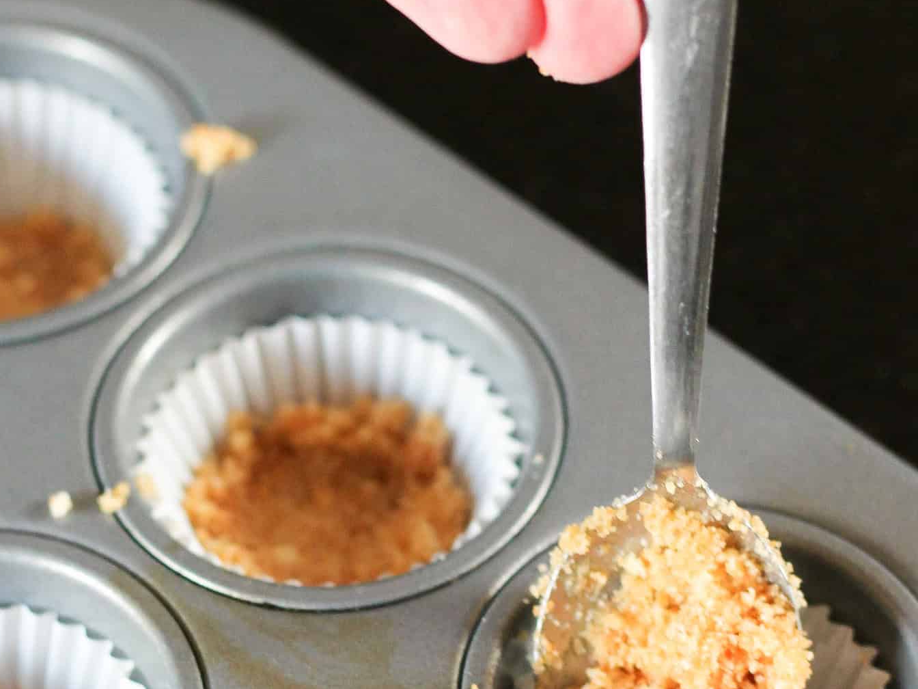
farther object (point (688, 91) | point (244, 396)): point (244, 396)
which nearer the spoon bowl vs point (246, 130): the spoon bowl
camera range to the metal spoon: 37.2 centimeters
